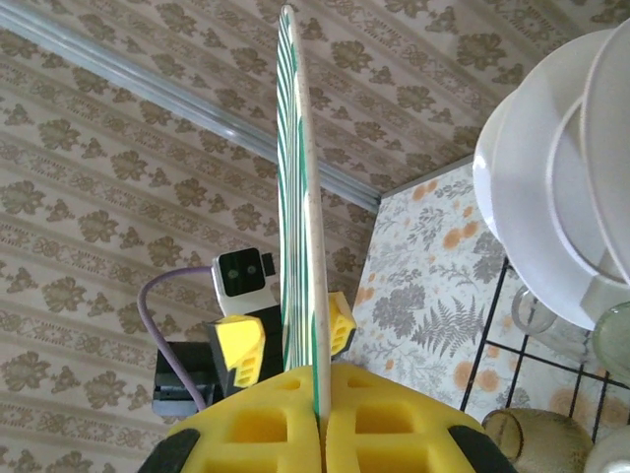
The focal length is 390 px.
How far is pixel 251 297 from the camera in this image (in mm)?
357

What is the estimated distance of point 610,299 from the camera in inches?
11.82

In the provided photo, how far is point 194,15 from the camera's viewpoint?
0.631 m

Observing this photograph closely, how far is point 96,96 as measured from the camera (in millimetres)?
791

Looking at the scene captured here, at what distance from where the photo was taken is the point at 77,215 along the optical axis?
743 mm

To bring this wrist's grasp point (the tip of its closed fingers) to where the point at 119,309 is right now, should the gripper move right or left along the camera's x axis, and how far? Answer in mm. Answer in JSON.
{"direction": "left", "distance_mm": 390}

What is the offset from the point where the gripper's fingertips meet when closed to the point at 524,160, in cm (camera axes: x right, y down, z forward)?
(15.8, -9.4, 20.1)

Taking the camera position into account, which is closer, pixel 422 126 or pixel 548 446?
pixel 548 446

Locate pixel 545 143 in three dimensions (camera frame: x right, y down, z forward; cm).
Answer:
(17.6, -7.1, 29.3)

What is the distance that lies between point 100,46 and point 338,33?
1.686ft

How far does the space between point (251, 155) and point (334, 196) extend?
236 millimetres

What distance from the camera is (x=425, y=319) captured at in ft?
2.159

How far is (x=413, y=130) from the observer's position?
0.747 m

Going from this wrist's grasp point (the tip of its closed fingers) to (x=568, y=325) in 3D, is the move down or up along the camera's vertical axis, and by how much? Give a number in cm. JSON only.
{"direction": "down", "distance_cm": 4.7}

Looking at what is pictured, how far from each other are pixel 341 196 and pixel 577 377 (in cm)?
68.9

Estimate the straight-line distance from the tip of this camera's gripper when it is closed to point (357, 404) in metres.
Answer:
0.024

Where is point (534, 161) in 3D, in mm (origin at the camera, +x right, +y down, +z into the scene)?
(167, -58, 294)

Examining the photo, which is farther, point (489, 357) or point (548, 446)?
point (489, 357)

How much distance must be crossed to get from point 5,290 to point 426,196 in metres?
0.813

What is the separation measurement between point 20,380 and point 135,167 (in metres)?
0.443

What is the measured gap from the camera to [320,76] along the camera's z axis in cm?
68.5

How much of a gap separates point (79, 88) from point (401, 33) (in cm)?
65.0

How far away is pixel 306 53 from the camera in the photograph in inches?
25.36

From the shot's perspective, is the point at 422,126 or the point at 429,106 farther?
the point at 422,126

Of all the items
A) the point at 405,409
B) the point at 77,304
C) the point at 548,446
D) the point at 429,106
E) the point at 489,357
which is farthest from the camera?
the point at 77,304

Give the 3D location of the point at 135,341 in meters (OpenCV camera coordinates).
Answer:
(-0.359, 0.207, 0.751)

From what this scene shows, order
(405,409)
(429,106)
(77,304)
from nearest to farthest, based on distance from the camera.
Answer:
(405,409) < (429,106) < (77,304)
